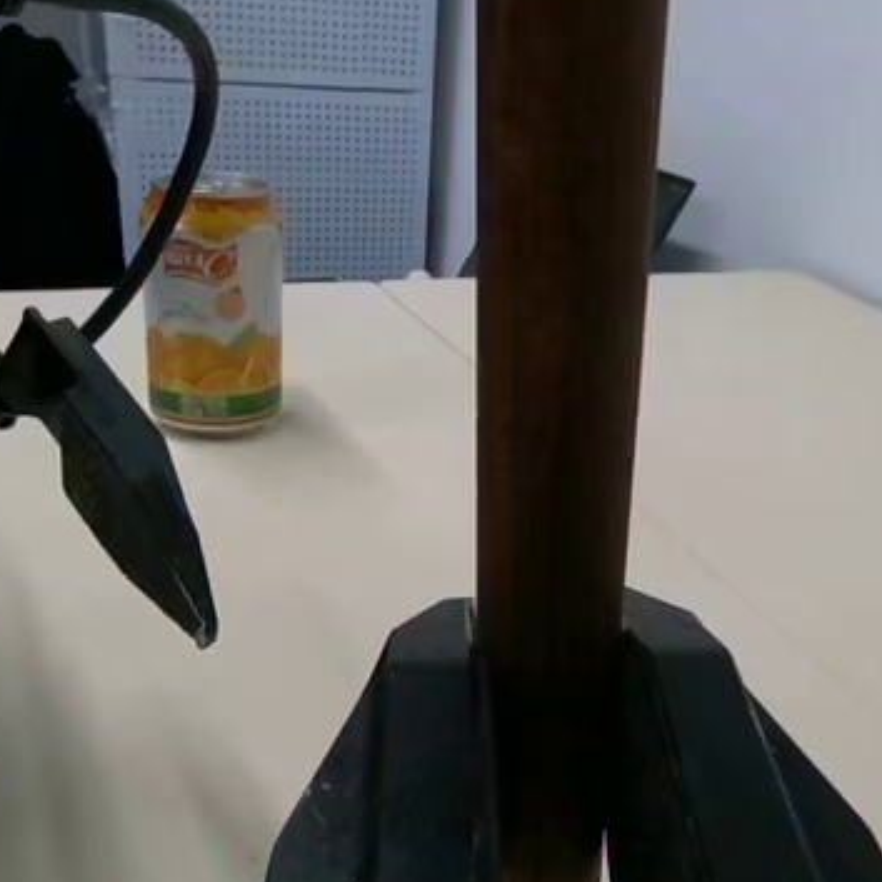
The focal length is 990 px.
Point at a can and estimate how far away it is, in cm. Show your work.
Pixel: (211, 293)
Edges: (213, 176), (213, 431)
Size in the image = 431 − 176 = 255 px
True size ≈ 10.9 cm
Depth = focal length × true size / size in the image = 990 × 10.9 / 255 = 42.3 cm
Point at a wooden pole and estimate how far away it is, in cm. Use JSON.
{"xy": [573, 6], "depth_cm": 6.3}
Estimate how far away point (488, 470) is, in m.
0.077
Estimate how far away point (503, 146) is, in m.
0.068
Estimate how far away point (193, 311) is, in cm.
42.5
